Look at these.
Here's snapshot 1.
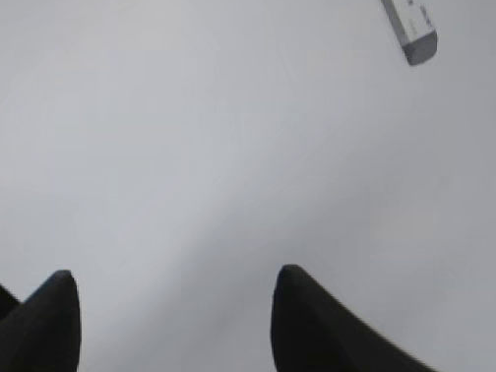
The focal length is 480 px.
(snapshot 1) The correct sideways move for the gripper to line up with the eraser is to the right.
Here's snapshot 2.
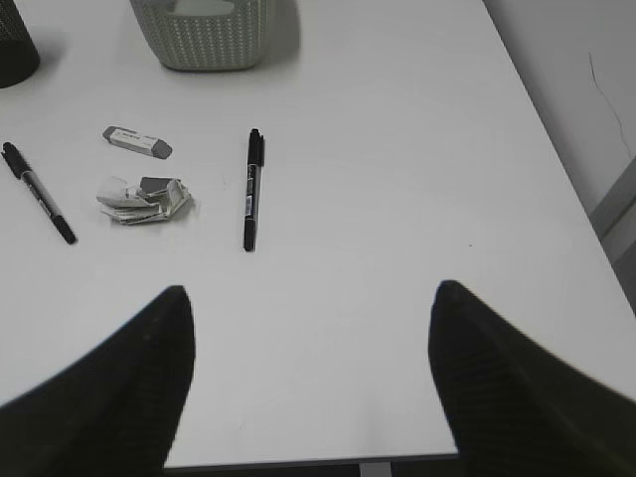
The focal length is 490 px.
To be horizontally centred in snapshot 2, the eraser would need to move right.
